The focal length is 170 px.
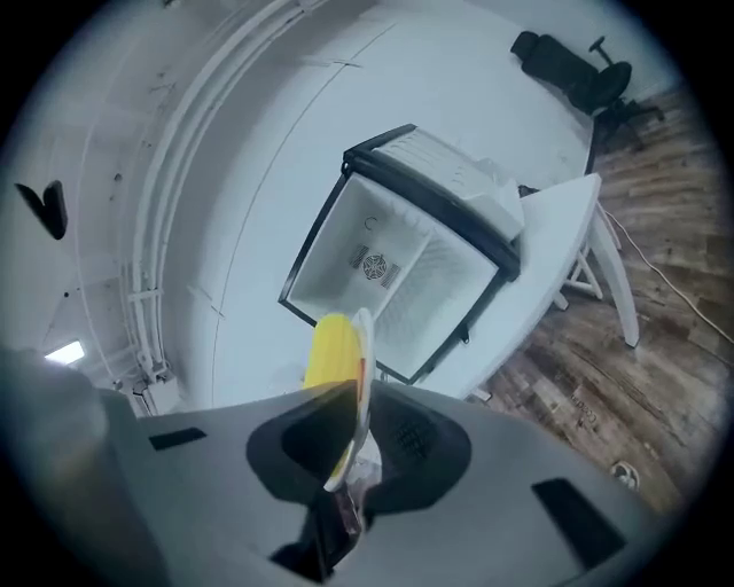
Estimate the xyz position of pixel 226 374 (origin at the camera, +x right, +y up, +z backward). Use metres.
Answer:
(-1.500, -0.891, -1.521)

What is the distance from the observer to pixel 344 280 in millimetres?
621

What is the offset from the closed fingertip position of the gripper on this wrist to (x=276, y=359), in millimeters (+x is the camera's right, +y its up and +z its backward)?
(-712, -500, -1215)

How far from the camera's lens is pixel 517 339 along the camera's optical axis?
0.843 feet

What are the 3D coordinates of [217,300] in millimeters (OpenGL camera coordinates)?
(-1342, -67, -1328)

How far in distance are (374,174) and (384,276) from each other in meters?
0.332

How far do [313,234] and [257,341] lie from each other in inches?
52.36

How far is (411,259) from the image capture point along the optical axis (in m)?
0.567

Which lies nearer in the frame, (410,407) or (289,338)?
(410,407)

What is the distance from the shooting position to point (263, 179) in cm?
104.2

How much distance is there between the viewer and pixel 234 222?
114.6cm

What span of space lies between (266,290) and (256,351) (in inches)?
23.36

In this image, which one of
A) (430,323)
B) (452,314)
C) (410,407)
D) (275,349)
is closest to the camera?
(410,407)

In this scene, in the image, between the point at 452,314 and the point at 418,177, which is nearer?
the point at 418,177

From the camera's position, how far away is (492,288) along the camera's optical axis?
36.0cm

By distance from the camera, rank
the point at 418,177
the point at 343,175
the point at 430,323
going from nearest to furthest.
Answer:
the point at 418,177
the point at 343,175
the point at 430,323

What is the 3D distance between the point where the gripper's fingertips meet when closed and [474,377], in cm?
33.0

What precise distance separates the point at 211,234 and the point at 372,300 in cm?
159.8

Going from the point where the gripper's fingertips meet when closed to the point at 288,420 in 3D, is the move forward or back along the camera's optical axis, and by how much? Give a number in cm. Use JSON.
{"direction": "back", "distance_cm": 5.1}

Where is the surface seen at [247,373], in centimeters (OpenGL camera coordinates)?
(-113.9, -78.6, -144.0)

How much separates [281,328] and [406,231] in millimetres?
1148

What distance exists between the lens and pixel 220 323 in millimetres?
1377

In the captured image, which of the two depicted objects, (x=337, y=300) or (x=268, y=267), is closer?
(x=337, y=300)

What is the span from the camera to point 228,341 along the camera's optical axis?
1401mm

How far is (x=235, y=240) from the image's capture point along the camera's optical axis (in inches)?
46.24

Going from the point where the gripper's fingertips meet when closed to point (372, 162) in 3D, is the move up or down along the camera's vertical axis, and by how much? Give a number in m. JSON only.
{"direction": "up", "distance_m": 0.323}

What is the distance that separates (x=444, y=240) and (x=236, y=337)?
1755 mm
